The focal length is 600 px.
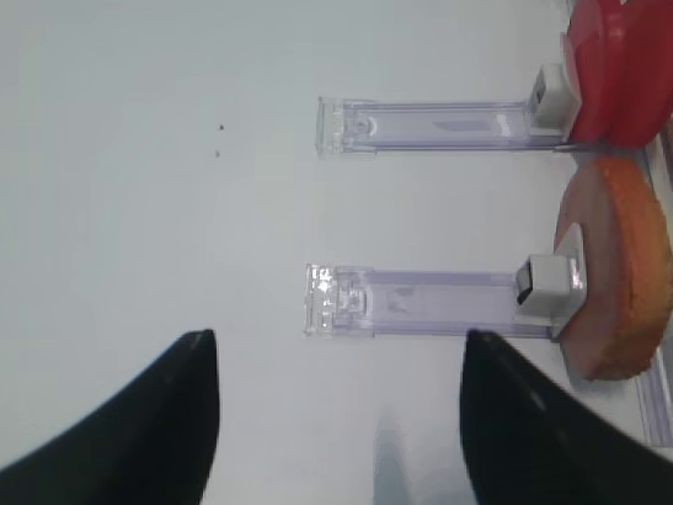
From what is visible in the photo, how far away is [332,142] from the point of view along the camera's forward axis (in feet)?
1.20

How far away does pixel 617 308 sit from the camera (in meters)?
0.23

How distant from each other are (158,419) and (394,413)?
8.86 inches

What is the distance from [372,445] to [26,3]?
39.6 cm

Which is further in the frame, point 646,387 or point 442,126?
point 442,126

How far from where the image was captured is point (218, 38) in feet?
1.34

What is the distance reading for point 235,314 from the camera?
0.33 meters

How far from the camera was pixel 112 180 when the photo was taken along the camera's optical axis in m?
0.37

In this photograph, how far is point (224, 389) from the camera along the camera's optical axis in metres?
0.31

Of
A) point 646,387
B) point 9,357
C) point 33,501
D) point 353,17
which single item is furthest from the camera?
point 353,17

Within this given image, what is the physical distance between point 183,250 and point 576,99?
0.23 meters

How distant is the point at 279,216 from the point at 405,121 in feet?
0.32

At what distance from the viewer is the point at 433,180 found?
1.150 ft

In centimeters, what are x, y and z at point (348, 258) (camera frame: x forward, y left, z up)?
(33.4, -0.7, -0.3)

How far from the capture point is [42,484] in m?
0.07

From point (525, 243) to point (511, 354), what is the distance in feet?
0.78

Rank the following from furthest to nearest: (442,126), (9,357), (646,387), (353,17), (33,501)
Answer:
(353,17) > (442,126) > (9,357) > (646,387) > (33,501)

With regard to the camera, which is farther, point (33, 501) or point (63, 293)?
point (63, 293)

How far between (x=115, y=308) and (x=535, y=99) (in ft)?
0.87

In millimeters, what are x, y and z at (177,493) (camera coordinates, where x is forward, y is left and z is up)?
(98, 25, -37)

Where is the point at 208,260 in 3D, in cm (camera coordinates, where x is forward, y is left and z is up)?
(34.0, 7.2, -0.4)

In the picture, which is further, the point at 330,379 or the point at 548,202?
the point at 548,202

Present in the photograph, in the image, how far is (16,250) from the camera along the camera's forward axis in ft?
1.15
